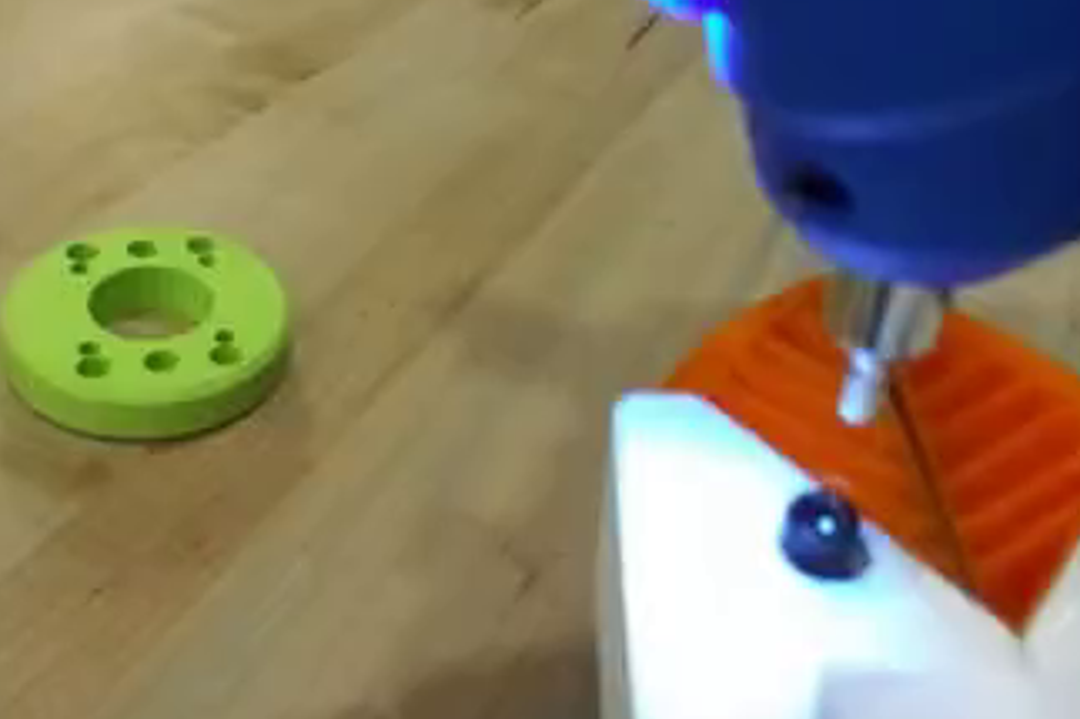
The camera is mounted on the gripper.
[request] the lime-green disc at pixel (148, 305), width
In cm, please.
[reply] 9 cm
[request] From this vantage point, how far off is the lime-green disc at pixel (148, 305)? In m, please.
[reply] 0.42 m
